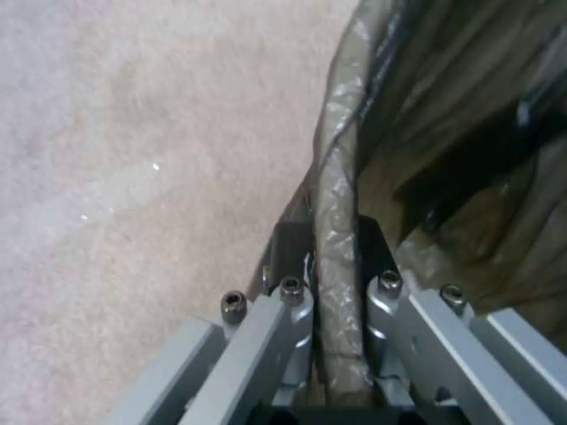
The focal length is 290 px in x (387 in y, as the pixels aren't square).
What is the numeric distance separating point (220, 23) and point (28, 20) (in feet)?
0.98

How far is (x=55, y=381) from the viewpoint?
281 mm

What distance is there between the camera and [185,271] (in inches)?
13.10

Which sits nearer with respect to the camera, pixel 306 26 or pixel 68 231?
pixel 68 231

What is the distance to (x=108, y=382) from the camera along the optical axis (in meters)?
0.28

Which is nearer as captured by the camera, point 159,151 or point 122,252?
point 122,252

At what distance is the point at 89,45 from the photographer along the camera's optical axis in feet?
1.46

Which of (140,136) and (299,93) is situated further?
(299,93)

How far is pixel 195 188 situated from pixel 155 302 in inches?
4.59

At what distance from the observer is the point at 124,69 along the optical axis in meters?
0.43

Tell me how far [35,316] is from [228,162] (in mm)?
245

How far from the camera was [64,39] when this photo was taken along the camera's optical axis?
0.44 m

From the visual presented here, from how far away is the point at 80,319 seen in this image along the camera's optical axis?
304mm

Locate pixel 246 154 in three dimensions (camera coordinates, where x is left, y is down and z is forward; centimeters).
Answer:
(4.9, -6.3, 39.8)

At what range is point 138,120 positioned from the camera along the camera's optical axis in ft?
1.32

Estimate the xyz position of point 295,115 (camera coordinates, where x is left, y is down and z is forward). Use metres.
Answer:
(-0.019, -0.111, 0.431)

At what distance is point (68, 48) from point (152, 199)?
0.25m

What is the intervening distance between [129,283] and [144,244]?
0.04 metres

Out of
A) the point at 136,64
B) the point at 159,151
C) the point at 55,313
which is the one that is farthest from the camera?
the point at 136,64

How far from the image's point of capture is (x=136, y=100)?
415 mm

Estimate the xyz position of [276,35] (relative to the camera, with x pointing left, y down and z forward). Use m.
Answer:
(0.009, -0.229, 0.488)

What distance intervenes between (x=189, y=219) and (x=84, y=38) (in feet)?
0.99

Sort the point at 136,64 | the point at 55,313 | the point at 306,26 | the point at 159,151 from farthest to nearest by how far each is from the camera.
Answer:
1. the point at 306,26
2. the point at 136,64
3. the point at 159,151
4. the point at 55,313
